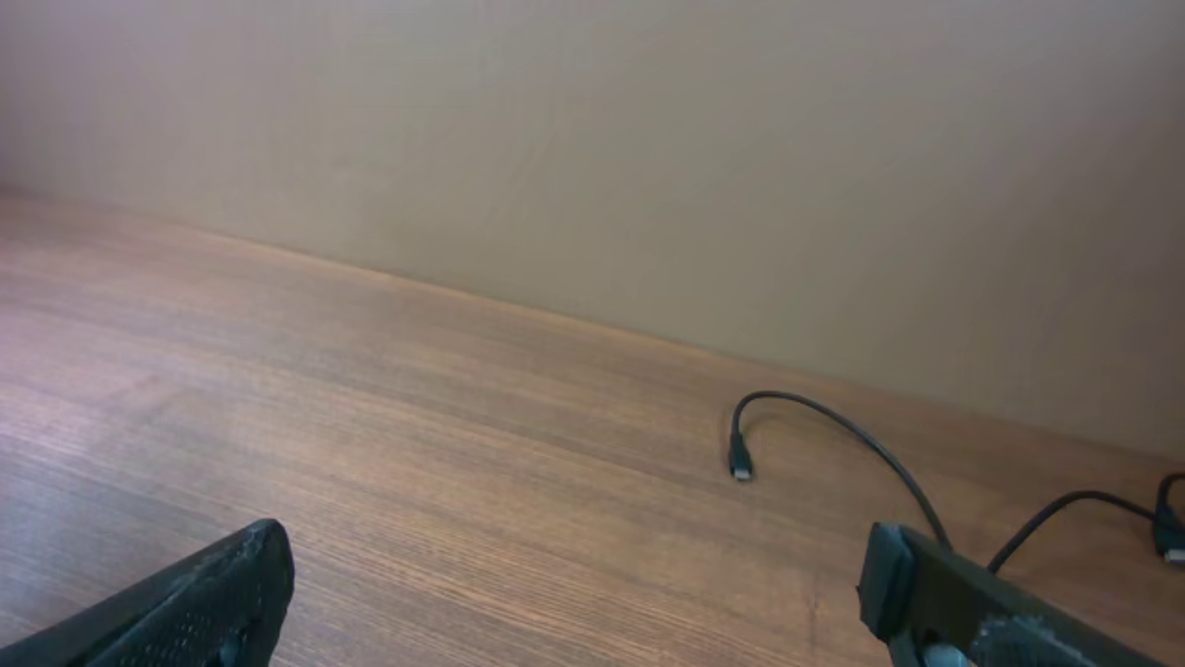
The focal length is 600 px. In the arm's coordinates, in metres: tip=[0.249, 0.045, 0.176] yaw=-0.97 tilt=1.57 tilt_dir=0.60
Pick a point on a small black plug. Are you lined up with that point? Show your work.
Small black plug: at (737, 451)
Going straight down, the gripper lands: below the image
Error right in the image ~ 0.142 m
Error up in the image ~ 0.306 m
Image right, in the arm's axes = (cos(yaw), sin(yaw)) = (cos(-0.97), sin(-0.97)) = (0.565, -0.825)
Image up, in the arm's axes = (-sin(yaw), cos(yaw)) = (0.825, 0.565)
Move = error right * image right + error up * image up = 0.142 * (0.565, -0.825) + 0.306 * (0.825, 0.565) = (0.333, 0.056) m
New position = tip + move = (0.249, 0.045) + (0.333, 0.056) = (0.582, 0.101) m
Length of the move = sqrt(0.333**2 + 0.056**2) = 0.338 m
Lined up (within 0.02 m)? 0.338 >= 0.02, so no
